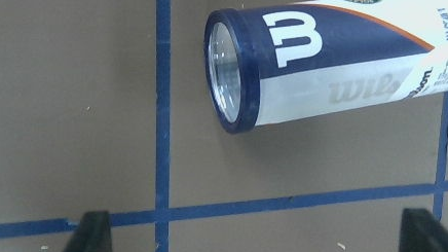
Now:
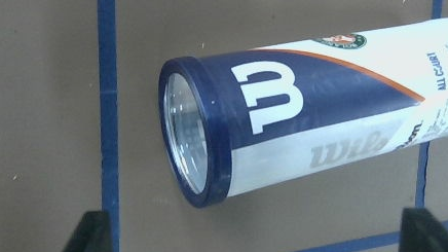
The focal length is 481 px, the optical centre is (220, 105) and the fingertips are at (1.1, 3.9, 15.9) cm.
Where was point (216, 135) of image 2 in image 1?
[247, 68]
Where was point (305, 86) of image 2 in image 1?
[325, 31]
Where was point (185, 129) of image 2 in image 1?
[225, 71]
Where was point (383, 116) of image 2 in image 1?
[395, 61]
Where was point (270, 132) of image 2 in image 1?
[293, 67]
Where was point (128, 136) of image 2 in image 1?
[179, 79]
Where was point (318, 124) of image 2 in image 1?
[335, 63]
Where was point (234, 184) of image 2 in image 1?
[262, 111]
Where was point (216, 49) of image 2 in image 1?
[253, 5]
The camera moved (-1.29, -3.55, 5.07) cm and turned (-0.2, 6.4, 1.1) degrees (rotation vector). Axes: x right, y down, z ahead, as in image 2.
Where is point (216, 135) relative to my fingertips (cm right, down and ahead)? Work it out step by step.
Match in image 1: (247, 68)
Lens distortion: small
With the camera's turn undone = (247, 68) rotated by (0.2, -6.4, -1.1) degrees = (192, 66)
Shift in y = 66 - 135 = -69 px
Pixels from centre = 66 - 105 = -39 px
Depth = (focal length × move down - pixels from centre × move ahead) / shift = (481 × (-3.55) - (-39) × 5.07) / (-69) = (-1707.55 - (-197.73)) / (-69) = -1509.82 / (-69) = 21.9 cm
Right of the camera = (x - centre x) × depth / focal length = (216 - 220) × 21.9 / 481 = -0.2 cm
Down from the camera = (y - centre y) × depth / focal length = (135 - 105) × 21.9 / 481 = 1.4 cm
Offset = (right, down, depth) - fingertips = (-0.2, 1.4, 21.9) - (1.1, 3.9, 15.9) = (-1.3, -2.5, 6.0) cm
If I closed now, would that point be between the fingertips? no
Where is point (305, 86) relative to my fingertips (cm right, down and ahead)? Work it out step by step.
Match in image 1: (325, 31)
Lens distortion: small
With the camera's turn undone = (325, 31) rotated by (0.2, -6.4, -1.1) degrees = (268, 29)
Shift in y = 29 - 86 = -57 px
Pixels from centre = 29 - 105 = -76 px
Depth = (focal length × move down - pixels from centre × move ahead) / shift = (481 × (-3.55) - (-76) × 5.07) / (-57) = (-1707.55 - (-385.32)) / (-57) = -1322.23 / (-57) = 23.2 cm
Right of the camera = (x - centre x) × depth / focal length = (305 - 220) × 23.2 / 481 = 4.1 cm
Down from the camera = (y - centre y) × depth / focal length = (86 - 105) × 23.2 / 481 = -0.9 cm
Offset = (right, down, depth) - fingertips = (4.1, -0.9, 23.2) - (1.1, 3.9, 15.9) = (3.0, -4.8, 7.3) cm
If I closed now, would that point be between the fingertips? no
